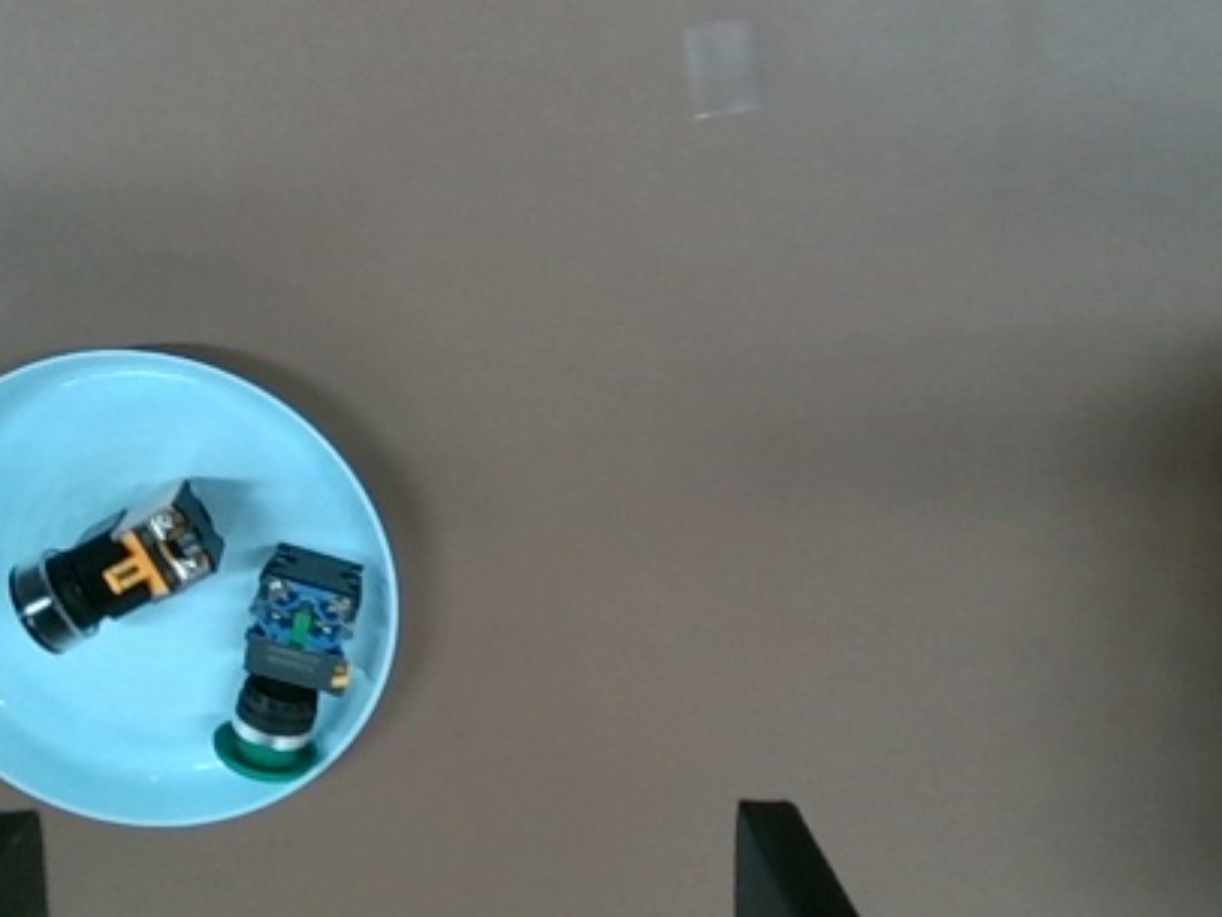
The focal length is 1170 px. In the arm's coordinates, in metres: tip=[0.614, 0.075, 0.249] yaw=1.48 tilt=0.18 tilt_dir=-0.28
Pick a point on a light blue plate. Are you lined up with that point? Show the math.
Light blue plate: pixel (95, 728)
Going straight down, the gripper lands at: (464, 370)
Gap right in the picture ≈ -0.146 m
Gap up in the picture ≈ -0.140 m
Picture right, in the arm's axes = (cos(yaw), sin(yaw)) = (cos(1.48), sin(1.48)) = (0.091, 0.996)
Picture up, in the arm's axes = (-sin(yaw), cos(yaw)) = (-0.996, 0.091)
Move = gap right × picture right + gap up × picture up = -0.146 × (0.091, 0.996) + (-0.140) × (-0.996, 0.091) = (0.126, -0.158) m
New position = tip + move = (0.614, 0.075) + (0.126, -0.158) = (0.740, -0.083) m
Length of the move = √(0.126² + (-0.158)²) = 0.202 m
Lined up (within 0.02 m)? 0.202 ≥ 0.02, so no
